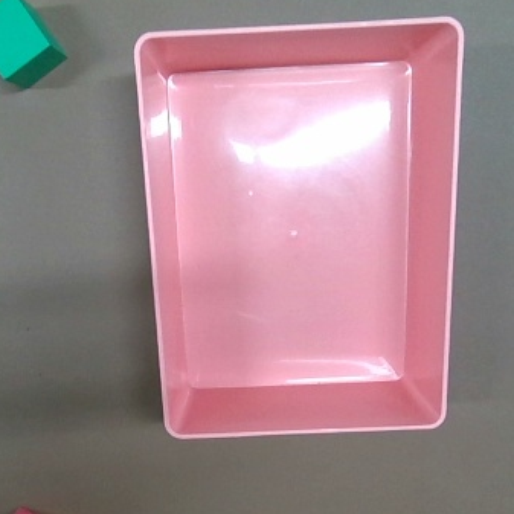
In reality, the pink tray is 24 centimetres wide.
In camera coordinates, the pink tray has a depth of 54 centimetres.
